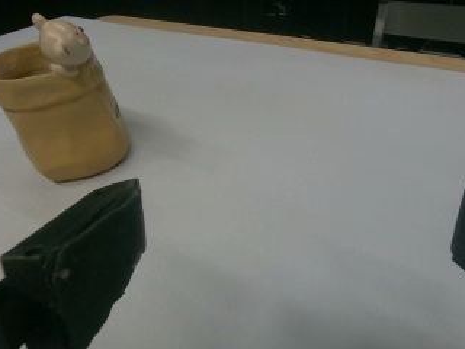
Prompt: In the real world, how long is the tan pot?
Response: Probably 107 millimetres.

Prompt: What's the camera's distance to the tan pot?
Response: Approximately 200 millimetres.

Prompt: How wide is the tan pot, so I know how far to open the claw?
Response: I'd say 64 millimetres.

